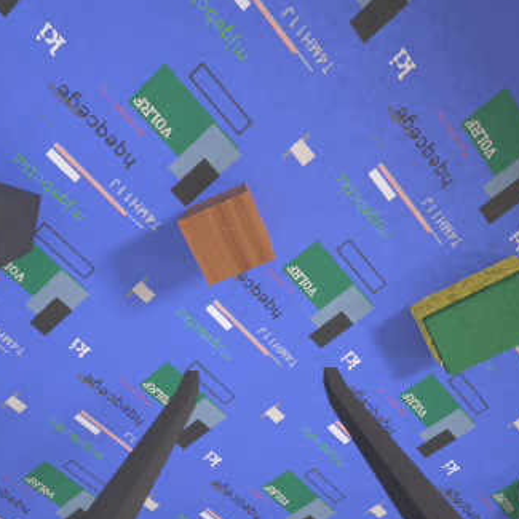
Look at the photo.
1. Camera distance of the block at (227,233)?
Approximately 211 mm
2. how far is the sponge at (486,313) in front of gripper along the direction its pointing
Approximately 76 mm
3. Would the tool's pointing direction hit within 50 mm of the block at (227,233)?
Nope
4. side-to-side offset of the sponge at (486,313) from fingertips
Right: 169 mm
